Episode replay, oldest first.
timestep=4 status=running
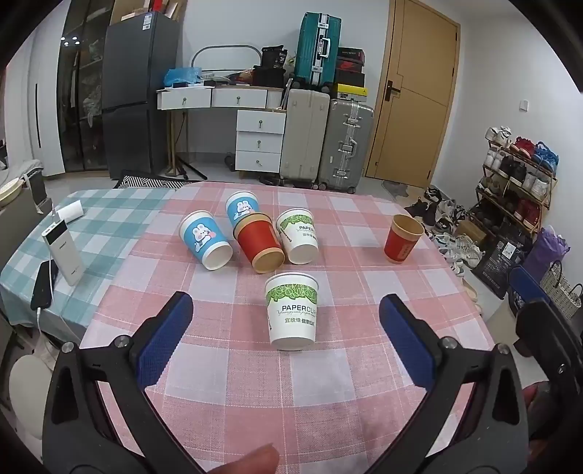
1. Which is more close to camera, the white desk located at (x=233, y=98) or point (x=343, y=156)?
white desk located at (x=233, y=98)
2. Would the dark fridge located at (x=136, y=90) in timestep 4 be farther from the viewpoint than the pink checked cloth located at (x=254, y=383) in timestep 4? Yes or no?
Yes
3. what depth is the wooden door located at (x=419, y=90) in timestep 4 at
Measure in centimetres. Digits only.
176
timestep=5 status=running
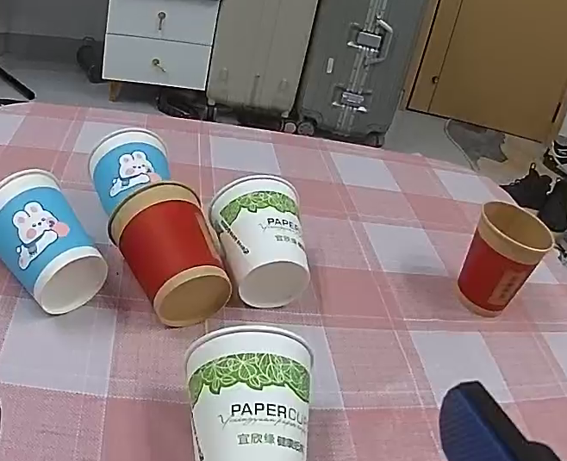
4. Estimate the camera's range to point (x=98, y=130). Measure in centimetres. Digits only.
58
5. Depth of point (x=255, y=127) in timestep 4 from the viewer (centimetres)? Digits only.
152
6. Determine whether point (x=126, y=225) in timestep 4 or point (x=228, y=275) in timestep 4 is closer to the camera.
point (x=228, y=275) in timestep 4
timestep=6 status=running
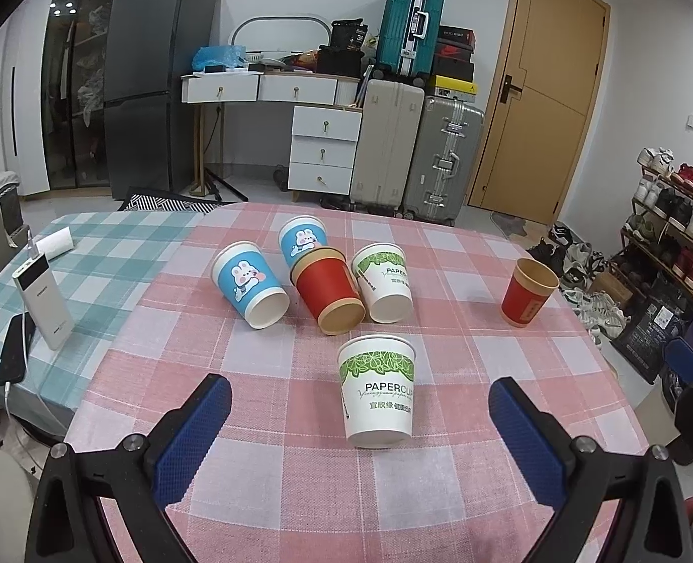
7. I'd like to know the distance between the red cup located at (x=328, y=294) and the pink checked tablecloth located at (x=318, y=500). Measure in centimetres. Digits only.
21
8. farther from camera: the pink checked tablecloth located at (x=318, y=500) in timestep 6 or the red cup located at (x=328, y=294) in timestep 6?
red cup
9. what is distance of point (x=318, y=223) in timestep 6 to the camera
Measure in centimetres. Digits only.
44
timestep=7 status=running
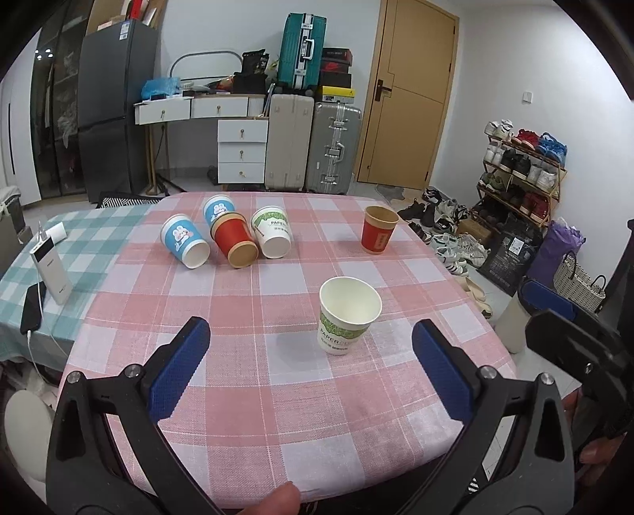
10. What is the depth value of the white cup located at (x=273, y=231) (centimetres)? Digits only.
43
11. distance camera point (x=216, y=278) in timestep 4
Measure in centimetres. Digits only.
35
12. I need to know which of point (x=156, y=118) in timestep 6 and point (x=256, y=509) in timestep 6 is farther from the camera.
point (x=156, y=118) in timestep 6
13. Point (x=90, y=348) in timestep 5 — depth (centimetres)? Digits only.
33
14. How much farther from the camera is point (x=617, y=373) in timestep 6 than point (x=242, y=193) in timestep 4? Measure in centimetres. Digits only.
49
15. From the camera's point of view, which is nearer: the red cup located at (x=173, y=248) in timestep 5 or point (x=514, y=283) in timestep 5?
red cup located at (x=173, y=248) in timestep 5
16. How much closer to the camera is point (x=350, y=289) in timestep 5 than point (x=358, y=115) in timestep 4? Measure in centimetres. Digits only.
101
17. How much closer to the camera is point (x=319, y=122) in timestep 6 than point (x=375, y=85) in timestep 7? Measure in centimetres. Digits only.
44
